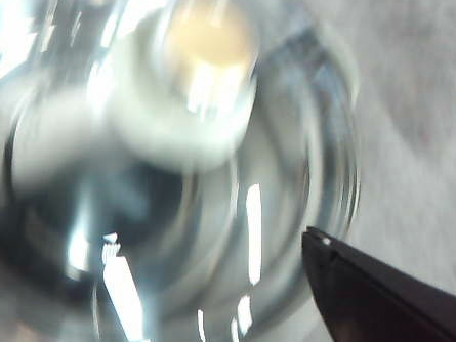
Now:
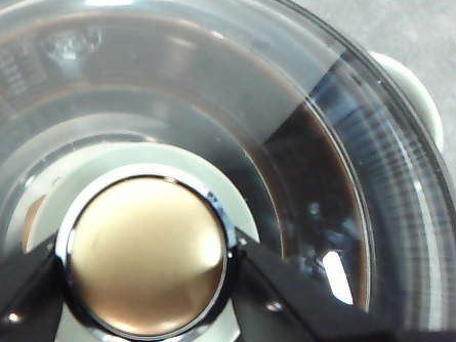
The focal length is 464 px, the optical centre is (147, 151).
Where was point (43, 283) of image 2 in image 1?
on the gripper
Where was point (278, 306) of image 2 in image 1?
on the gripper
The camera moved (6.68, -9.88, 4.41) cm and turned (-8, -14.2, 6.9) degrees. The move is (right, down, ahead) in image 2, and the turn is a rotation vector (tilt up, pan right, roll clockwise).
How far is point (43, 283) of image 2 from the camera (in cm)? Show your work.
Same point in image 1: it moves with the camera, so can't triangulate
Depth ≈ 10.5 cm
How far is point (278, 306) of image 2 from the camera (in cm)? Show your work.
Same point in image 1: it moves with the camera, so can't triangulate
Depth ≈ 9.1 cm
